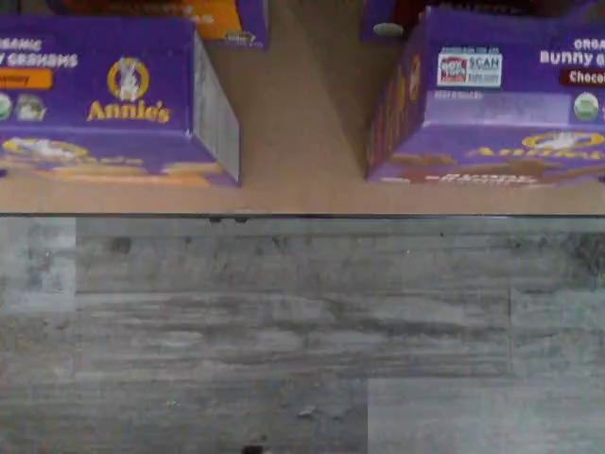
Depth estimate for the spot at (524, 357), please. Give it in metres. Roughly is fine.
About 0.50 m
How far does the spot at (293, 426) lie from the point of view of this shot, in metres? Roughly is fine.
About 0.49 m
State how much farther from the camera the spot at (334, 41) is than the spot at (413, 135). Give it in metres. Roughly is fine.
About 0.18 m
